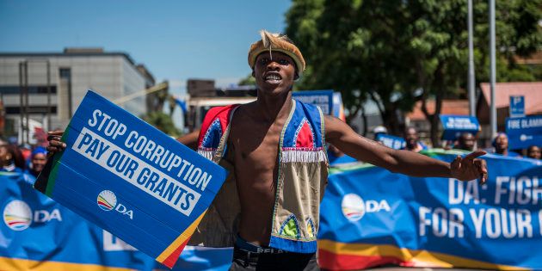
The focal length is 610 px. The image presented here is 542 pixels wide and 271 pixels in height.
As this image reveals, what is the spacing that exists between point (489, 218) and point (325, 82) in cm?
1932

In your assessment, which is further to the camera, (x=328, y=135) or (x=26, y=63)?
(x=26, y=63)

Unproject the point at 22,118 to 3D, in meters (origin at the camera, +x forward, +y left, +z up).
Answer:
(17.19, 7.00, 0.49)

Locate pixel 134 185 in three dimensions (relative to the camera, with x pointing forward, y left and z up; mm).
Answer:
(2824, 632, -231)

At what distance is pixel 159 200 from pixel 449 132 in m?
9.63

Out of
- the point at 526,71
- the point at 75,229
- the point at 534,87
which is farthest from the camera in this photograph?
the point at 526,71

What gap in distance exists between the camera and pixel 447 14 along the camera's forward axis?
2000cm

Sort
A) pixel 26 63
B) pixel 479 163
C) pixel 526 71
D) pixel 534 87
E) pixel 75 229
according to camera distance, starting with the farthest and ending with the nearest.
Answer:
1. pixel 526 71
2. pixel 534 87
3. pixel 26 63
4. pixel 75 229
5. pixel 479 163

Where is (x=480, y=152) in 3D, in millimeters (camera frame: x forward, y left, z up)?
(2840, -976, -80)

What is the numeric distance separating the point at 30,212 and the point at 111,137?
3.98m

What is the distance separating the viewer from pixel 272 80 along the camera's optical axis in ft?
9.68

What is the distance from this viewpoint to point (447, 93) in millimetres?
26250

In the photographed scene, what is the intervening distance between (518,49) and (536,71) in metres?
21.4

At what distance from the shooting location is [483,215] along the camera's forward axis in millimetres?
6895

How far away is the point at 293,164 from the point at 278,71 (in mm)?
458

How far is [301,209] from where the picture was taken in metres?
2.99

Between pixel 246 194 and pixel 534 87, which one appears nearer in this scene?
pixel 246 194

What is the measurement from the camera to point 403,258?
703 cm

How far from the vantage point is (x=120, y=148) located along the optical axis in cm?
283

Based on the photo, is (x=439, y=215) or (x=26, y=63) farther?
(x=26, y=63)

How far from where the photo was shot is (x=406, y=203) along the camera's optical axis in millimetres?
7066

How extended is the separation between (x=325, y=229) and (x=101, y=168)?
4501mm

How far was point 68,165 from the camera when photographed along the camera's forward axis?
282cm
